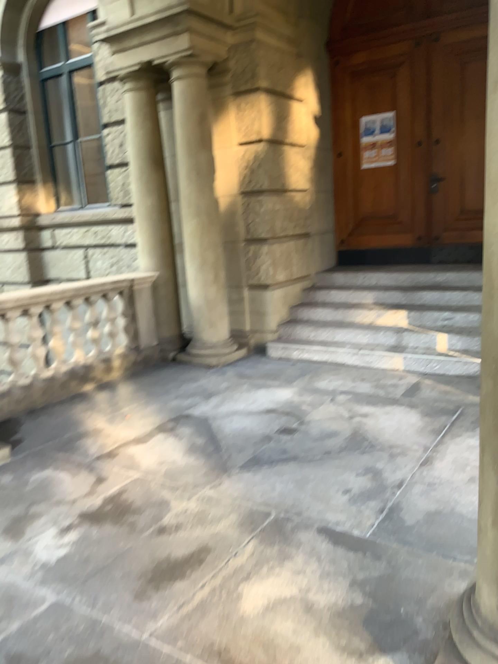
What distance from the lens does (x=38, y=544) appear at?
8.91ft

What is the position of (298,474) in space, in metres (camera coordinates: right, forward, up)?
(0.30, 3.25, -0.88)

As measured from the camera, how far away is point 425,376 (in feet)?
16.1

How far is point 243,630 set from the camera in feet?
6.75

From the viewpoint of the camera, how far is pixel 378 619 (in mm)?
2062

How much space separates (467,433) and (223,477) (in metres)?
1.64

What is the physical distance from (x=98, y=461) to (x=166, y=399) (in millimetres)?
1234

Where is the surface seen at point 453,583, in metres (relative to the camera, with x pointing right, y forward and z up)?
(0.82, 2.21, -1.03)

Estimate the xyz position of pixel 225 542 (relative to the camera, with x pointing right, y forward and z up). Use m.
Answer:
(-0.11, 2.62, -1.03)

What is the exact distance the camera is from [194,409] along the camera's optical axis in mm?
4488

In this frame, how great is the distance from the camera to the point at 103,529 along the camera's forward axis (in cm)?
281

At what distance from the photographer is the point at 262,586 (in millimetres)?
2297

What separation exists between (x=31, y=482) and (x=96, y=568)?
1.10 meters

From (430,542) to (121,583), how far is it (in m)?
1.37

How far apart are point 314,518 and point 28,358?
3272 mm

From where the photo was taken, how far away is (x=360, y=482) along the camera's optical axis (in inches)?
122

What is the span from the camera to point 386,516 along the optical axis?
9.02 ft
